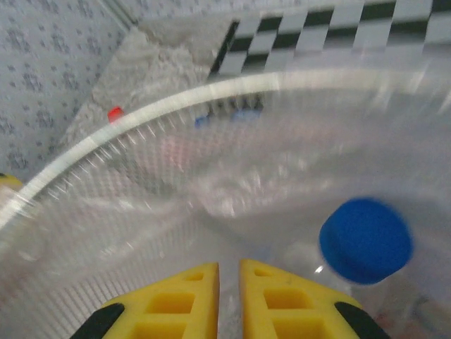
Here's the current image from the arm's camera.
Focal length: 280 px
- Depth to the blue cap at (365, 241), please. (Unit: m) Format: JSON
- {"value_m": 0.102}
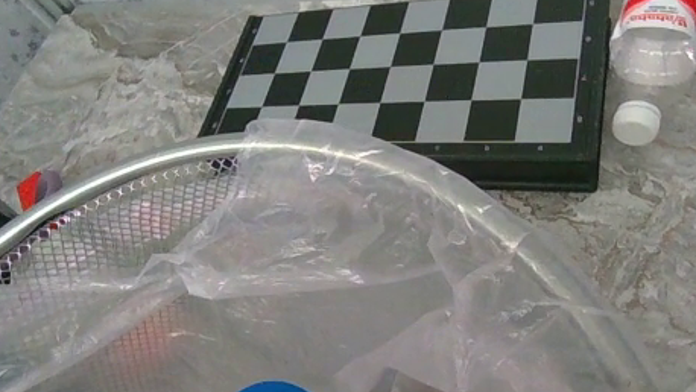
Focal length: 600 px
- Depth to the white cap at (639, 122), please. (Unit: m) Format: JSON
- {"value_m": 0.416}
